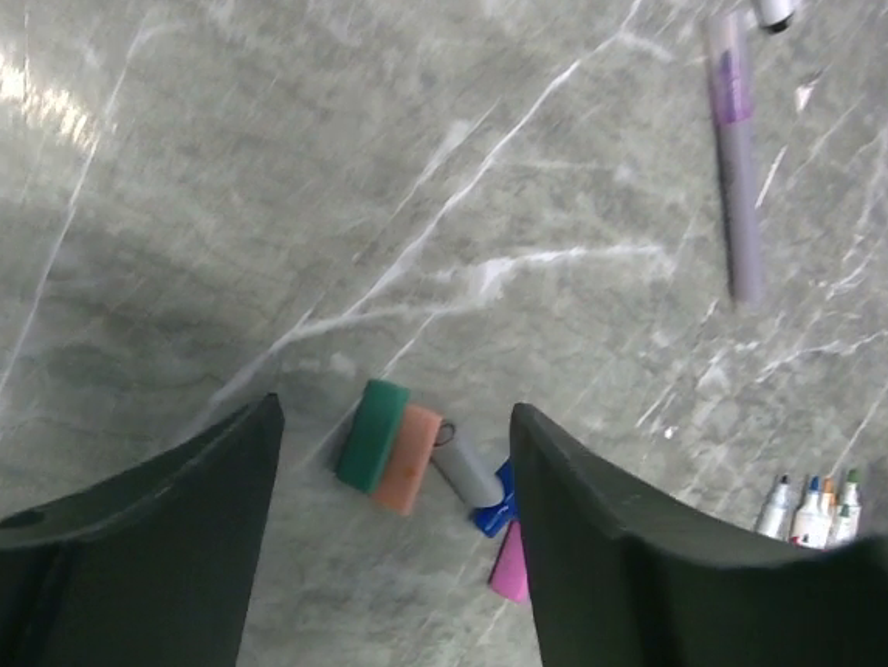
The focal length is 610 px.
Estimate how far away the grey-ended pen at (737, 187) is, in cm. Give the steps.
True span ~ 11.4 cm
Edge pixels: (727, 14), (745, 302)
Span in pixels = sqrt((745 - 727)**2 + (302 - 14)**2) = 289 px
Depth = focal length * true span / span in pixels = 610 * 11.4 / 289 = 24.1 cm
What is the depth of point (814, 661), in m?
0.04
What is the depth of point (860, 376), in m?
0.35
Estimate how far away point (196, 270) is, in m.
0.14
